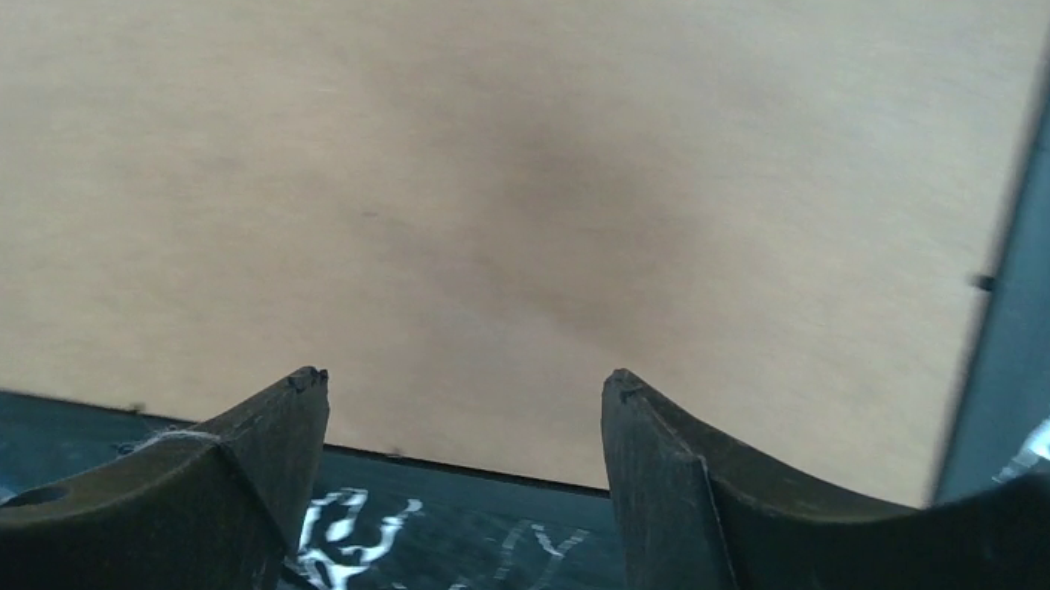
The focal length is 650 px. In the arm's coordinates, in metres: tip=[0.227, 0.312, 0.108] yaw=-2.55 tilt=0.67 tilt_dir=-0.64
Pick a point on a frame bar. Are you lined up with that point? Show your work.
Frame bar: at (1035, 240)
Going straight down, the gripper lands at: (532, 294)
Gap right in the image ≈ 0.156 m
Gap up in the image ≈ 0.024 m
Image right, in the arm's axes = (cos(yaw), sin(yaw)) = (cos(-2.55), sin(-2.55)) = (-0.830, -0.558)
Image up, in the arm's axes = (-sin(yaw), cos(yaw)) = (0.558, -0.830)
Move = gap right × image right + gap up × image up = 0.156 × (-0.830, -0.558) + 0.024 × (0.558, -0.830) = (-0.116, -0.107) m
Goal = tip + move = (0.227, 0.312) + (-0.116, -0.107) = (0.111, 0.205) m
Distance to move = √((-0.116)² + (-0.107)²) = 0.158 m
Lined up (within 0.02 m)? 0.158 ≥ 0.02, so no
